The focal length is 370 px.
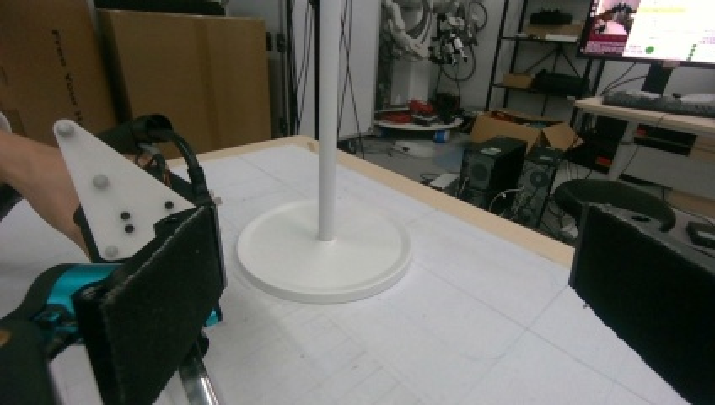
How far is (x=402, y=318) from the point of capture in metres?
0.342

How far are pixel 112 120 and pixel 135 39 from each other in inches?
14.90

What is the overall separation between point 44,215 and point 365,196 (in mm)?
406

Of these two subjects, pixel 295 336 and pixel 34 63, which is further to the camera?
pixel 34 63

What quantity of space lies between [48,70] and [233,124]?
2.823 feet

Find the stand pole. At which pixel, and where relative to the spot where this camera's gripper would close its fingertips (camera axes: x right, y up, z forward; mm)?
(329, 118), offset (-37, 92, 266)

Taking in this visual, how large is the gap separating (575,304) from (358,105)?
262.3 cm

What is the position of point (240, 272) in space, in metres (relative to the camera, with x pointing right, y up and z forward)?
(-0.126, -0.076, 0.393)

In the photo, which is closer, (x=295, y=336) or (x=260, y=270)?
(x=295, y=336)

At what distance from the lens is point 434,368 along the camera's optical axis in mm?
292

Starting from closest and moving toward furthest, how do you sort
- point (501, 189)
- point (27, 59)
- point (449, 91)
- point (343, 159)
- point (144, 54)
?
point (343, 159), point (27, 59), point (144, 54), point (501, 189), point (449, 91)

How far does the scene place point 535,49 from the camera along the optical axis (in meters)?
3.158

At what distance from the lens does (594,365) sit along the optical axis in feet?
0.982

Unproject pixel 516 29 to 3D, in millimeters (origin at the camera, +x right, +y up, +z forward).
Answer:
(1404, 1520, 3212)

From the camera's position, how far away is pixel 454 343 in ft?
1.037

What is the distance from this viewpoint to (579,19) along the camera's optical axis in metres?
2.878

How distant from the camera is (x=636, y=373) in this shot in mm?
294

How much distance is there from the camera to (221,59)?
1886 millimetres
